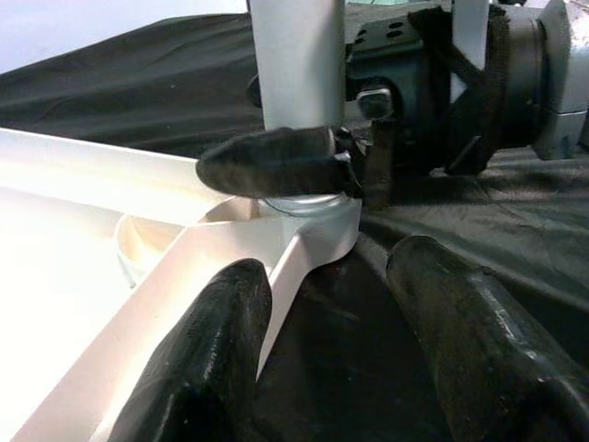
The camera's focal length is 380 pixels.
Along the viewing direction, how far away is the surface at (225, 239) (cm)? 18.3
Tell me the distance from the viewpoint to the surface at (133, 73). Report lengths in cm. 41.9
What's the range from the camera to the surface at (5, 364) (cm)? 16.0
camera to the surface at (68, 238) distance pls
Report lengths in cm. 21.1
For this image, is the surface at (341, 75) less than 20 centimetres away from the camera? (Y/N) Y.
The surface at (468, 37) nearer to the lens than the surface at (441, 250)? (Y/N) N.
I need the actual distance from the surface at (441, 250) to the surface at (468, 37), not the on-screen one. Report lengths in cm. 7.5
